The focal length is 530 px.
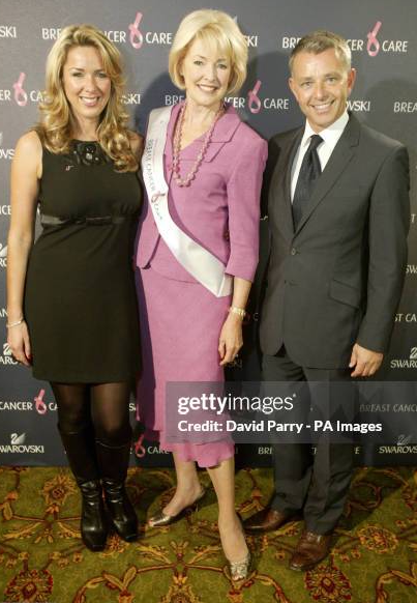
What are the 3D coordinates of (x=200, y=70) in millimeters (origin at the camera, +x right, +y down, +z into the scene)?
(-26, -718, 1670)

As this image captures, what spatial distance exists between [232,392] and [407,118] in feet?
4.65

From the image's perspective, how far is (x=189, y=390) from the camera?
194cm

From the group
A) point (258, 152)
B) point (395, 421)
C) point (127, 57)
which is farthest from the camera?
point (395, 421)

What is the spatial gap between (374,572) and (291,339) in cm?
98

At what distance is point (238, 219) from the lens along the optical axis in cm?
175

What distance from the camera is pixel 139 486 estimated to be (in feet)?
8.33

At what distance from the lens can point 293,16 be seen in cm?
210

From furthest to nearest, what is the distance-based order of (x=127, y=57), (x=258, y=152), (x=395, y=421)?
1. (x=395, y=421)
2. (x=127, y=57)
3. (x=258, y=152)

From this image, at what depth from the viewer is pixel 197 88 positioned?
5.57 ft

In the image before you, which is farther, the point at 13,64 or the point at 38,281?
the point at 13,64

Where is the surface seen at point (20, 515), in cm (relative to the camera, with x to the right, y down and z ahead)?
(-83, 94, 233)

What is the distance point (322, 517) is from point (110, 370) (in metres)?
1.02

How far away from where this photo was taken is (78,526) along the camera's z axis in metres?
2.26

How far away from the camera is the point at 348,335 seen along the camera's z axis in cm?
187

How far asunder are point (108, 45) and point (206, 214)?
0.62 m

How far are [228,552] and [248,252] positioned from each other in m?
1.14

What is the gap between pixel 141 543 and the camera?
216 cm

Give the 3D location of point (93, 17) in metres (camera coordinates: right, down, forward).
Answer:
(-0.45, -1.11, 2.10)

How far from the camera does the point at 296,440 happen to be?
86.1 inches

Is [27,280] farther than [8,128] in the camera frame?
No

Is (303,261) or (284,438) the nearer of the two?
(303,261)

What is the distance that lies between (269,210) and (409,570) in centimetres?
148
